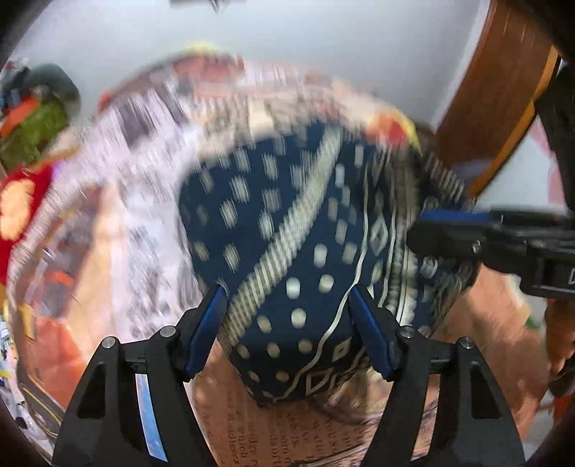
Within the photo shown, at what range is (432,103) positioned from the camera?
1.507 meters

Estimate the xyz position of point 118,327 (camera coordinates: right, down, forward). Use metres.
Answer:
(-0.184, 0.104, 0.169)

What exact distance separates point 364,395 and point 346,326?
96 millimetres

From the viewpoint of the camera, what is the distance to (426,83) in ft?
4.280

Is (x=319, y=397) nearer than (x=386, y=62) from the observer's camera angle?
Yes

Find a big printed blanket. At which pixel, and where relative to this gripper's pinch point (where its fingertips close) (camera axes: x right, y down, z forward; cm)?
(151,151), offset (-20.0, -15.2, 13.2)

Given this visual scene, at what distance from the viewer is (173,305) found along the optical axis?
0.198 metres

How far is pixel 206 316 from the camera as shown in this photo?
0.281 feet

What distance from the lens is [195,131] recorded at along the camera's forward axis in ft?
0.942

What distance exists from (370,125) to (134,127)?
47.5cm

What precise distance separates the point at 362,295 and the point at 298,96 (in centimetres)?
39.3

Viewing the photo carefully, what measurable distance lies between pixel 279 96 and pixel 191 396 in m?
0.459

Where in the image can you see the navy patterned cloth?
(288, 230)

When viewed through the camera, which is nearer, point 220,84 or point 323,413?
point 323,413

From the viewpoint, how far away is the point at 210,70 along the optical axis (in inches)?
16.82

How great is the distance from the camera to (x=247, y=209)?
5.72 inches

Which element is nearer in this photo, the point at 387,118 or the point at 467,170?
the point at 387,118

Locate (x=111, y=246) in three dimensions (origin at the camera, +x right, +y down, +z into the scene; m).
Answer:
(-0.229, 0.020, 0.219)

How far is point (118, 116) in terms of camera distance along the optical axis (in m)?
0.324
